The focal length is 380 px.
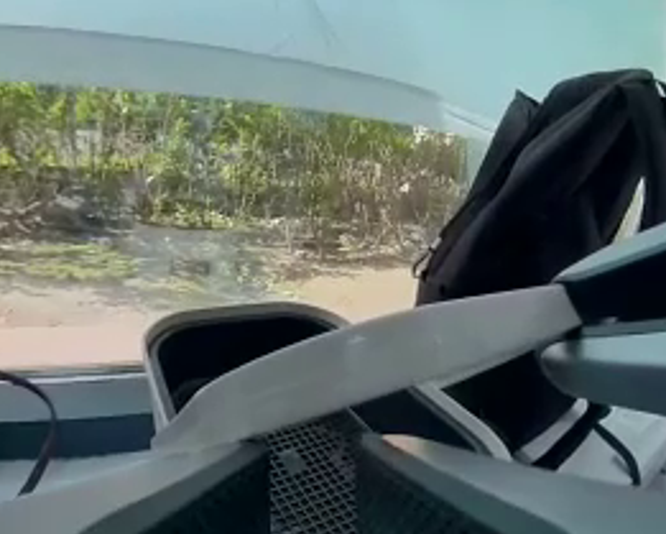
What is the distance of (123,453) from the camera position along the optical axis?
13.89 inches

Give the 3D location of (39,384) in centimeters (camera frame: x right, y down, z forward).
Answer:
(-30.9, 12.9, 33.6)

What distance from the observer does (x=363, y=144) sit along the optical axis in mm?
469

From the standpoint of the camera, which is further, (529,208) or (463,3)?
(463,3)

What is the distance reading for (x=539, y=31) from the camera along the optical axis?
51.7cm

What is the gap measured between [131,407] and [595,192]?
1.914 ft

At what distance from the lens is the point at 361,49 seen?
392 mm

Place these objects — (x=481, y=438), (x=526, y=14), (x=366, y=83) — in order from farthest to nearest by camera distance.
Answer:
(x=526, y=14) > (x=366, y=83) > (x=481, y=438)

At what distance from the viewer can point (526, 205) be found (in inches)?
13.68

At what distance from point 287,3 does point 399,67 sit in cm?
15.4

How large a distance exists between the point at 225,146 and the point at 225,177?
34 millimetres

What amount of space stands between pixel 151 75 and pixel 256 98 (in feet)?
0.341

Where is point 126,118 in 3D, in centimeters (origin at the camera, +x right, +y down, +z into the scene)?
(-19.7, -14.2, 32.4)

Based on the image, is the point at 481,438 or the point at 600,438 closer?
the point at 481,438

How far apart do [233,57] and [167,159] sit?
12.3 cm

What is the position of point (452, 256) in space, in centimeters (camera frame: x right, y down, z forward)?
(12.4, -1.0, 39.1)

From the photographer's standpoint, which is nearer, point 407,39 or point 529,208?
point 529,208

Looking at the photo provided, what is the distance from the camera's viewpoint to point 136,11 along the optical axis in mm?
275

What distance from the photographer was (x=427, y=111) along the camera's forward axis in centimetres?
46.6

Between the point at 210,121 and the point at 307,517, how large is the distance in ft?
1.177

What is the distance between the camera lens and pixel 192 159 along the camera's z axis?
380mm

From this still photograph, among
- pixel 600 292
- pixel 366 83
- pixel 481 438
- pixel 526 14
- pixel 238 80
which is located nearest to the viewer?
pixel 600 292

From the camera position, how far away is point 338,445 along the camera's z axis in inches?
10.77
